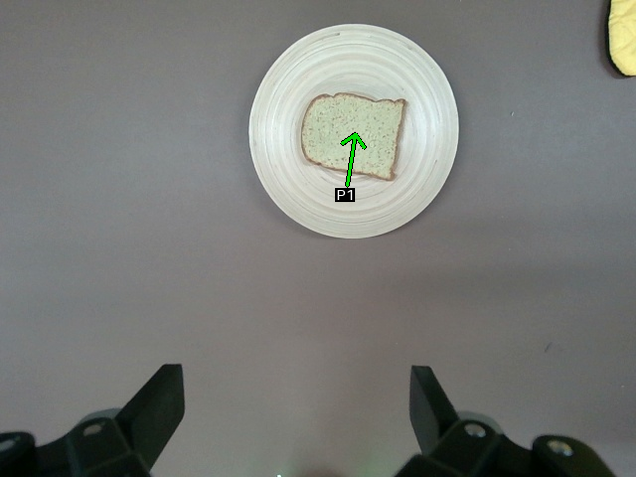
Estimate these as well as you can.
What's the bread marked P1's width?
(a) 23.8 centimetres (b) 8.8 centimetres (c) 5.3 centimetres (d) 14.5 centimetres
d
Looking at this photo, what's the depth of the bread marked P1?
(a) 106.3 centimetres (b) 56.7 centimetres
b
